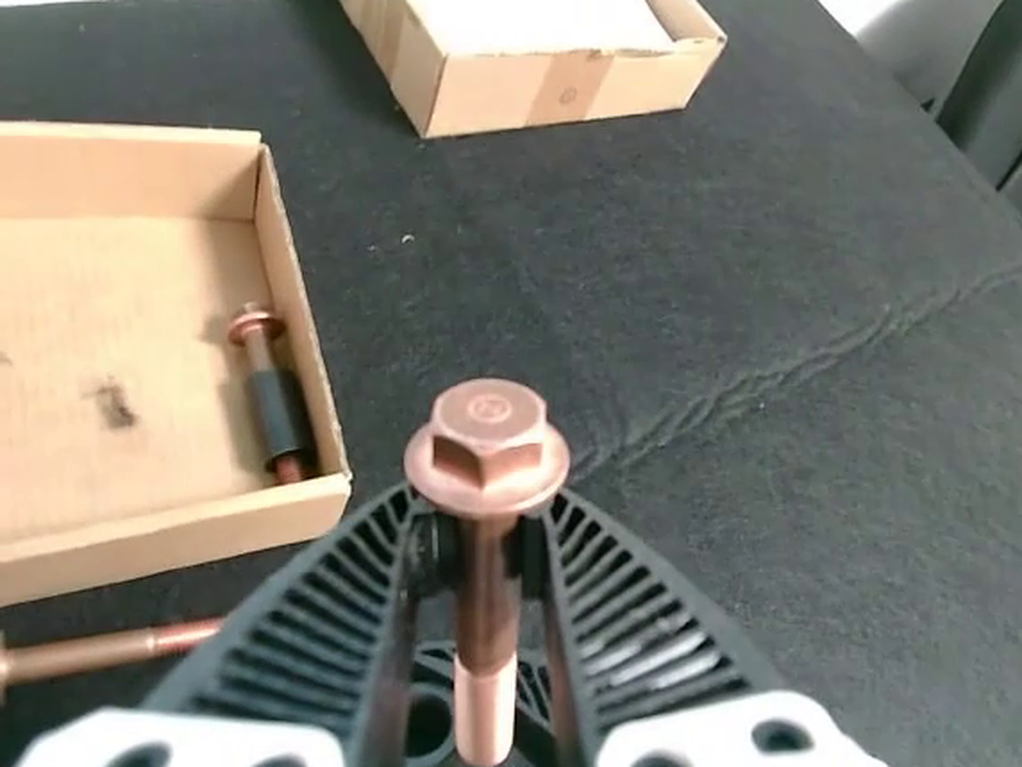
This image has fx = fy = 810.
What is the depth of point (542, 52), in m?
0.384
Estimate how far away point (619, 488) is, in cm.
32.5
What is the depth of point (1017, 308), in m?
0.500
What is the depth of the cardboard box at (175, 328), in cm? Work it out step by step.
Real size ~ 14.8 cm
Opposite edges: (175, 129), (175, 567)
Size in pixels = 567 - 129 = 438 px
Distance from the camera = focal length * real size / size in pixels = 810 * 14.8 / 438 = 27.4 cm
